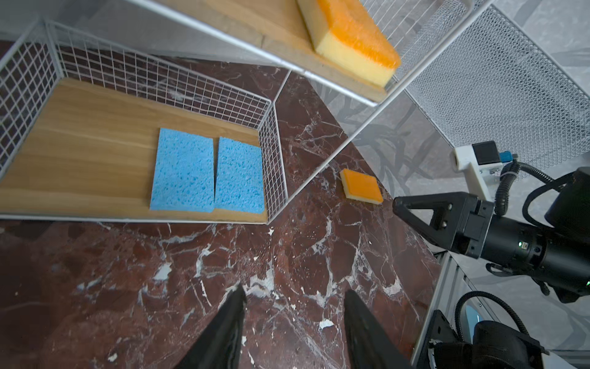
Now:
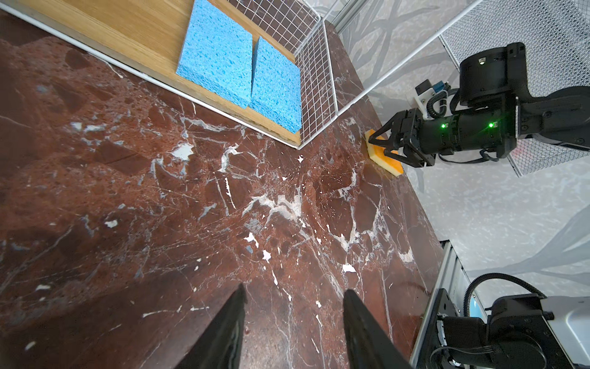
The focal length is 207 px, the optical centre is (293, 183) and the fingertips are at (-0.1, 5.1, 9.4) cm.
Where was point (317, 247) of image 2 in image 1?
[291, 314]
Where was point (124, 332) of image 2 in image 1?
out of view
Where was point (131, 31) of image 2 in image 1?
[111, 190]
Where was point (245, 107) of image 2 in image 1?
[211, 211]
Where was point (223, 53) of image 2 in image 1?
[187, 173]
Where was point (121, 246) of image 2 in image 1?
out of view
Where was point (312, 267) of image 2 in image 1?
[288, 335]
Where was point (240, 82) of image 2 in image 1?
[203, 193]
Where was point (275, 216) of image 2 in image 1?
[248, 299]
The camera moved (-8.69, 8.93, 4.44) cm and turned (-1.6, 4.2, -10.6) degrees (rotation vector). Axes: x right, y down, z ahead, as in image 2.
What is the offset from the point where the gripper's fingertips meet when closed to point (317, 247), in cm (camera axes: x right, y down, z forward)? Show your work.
In image 1: (291, 314)
Lens distortion: small
Without the rotation = (291, 314) rotated by (1.6, -4.2, 10.6) degrees = (253, 303)
Shift in x = 253 − 317 = -64 px
Pixels from centre = 253 − 293 = -40 px
Depth = (focal length × move right − pixels from centre × move ahead) ÷ shift = (207 × (-8.69) − (-40) × 4.44) ÷ (-64) = (-1798.83 − (-177.6)) ÷ (-64) = -1621.23 ÷ (-64) = 25.3 cm
Right of the camera ≈ 2.9 cm
Down from the camera ≈ 7.3 cm
From the fingertips = (right, down, depth) − fingertips = (2.9, 7.3, 25.3) − (-0.1, 5.1, 9.4) = (3.0, 2.2, 15.9) cm
Between the fingers? no
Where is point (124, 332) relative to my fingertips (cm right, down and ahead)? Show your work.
In image 1: out of view, so can't triangulate
Depth ≈ 13.0 cm
Right of the camera ≈ -10.7 cm
Down from the camera ≈ 8.8 cm
From the fingertips = (right, down, depth) − fingertips = (-10.7, 8.8, 13.0) − (-0.1, 5.1, 9.4) = (-10.6, 3.7, 3.6) cm
Between the fingers? no
